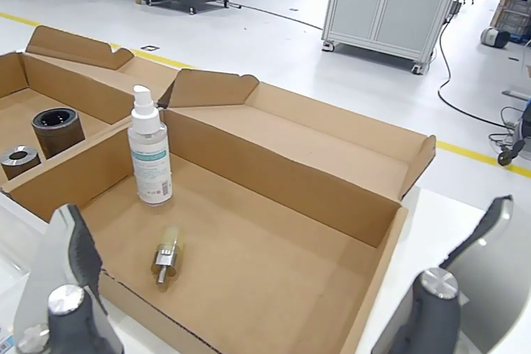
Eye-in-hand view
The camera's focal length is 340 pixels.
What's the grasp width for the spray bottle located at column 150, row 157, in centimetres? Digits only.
4.1
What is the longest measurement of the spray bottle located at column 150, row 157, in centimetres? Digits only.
13.9
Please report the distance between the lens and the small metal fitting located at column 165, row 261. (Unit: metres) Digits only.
0.326
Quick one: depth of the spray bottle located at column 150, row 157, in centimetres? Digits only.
37.3
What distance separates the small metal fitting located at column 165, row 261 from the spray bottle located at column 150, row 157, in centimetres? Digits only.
11.8
